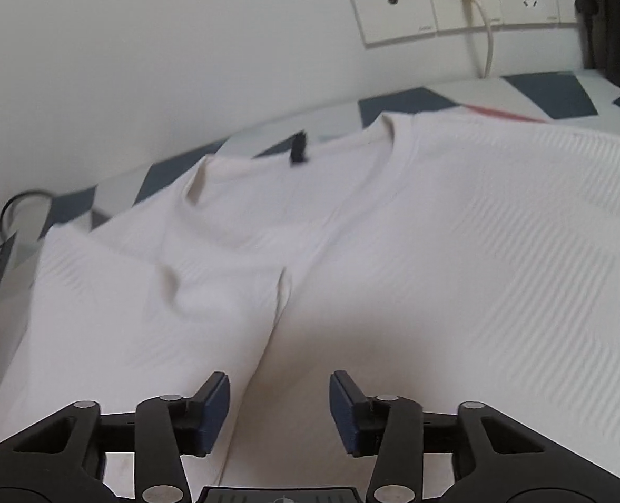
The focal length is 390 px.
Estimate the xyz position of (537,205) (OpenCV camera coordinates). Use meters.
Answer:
(0.147, -0.031, 0.226)

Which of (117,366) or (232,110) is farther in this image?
(232,110)

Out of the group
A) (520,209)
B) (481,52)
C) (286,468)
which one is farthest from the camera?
(481,52)

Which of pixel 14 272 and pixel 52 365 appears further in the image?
pixel 14 272

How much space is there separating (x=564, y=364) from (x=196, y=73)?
1.459 feet

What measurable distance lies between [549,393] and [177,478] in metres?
0.156

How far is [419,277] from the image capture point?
220mm

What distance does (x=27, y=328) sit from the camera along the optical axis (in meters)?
0.299

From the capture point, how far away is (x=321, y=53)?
0.406m

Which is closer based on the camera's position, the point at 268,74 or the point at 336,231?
the point at 336,231

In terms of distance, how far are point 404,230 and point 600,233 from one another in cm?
12.7

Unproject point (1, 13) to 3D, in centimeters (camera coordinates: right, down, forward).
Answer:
(-37.8, -31.5, 31.6)

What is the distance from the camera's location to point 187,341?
0.240m

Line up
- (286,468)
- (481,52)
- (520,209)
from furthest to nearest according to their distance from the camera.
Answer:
(481,52) > (520,209) > (286,468)

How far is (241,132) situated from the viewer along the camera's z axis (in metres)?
0.468

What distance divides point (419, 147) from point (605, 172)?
5.95 inches

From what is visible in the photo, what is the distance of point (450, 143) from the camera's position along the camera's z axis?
11.87 inches

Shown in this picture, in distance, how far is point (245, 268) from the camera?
0.271 meters

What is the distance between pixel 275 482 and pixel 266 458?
0.045 feet

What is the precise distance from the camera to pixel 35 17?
13.13 inches

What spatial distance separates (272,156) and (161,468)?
35.5 centimetres

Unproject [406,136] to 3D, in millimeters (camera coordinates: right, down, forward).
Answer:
(81, -96, 316)

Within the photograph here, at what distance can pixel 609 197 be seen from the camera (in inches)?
7.92
